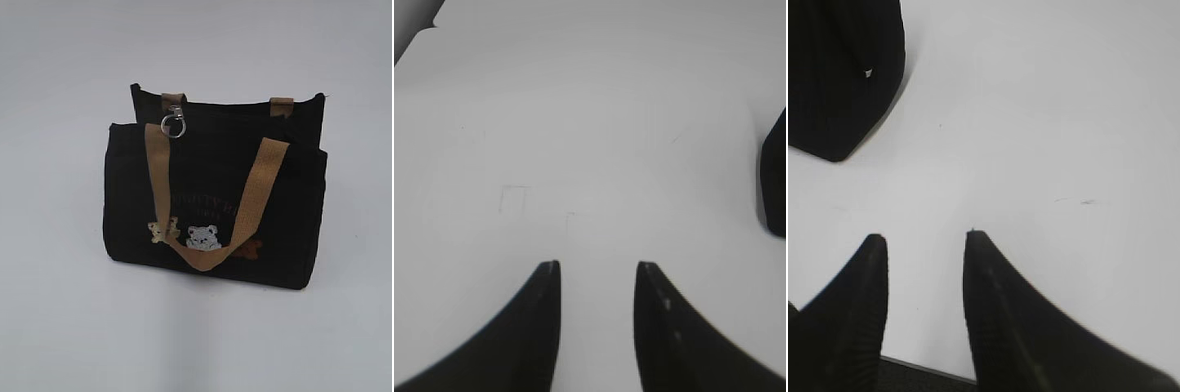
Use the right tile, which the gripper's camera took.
the bag at [816, 74] approach depth from the gripper tips	9.9 inches
the bag at [816, 74] L/R of the fingertips	left
the bag at [816, 74] up/down from approach axis (gripper frame)	0.6 inches up
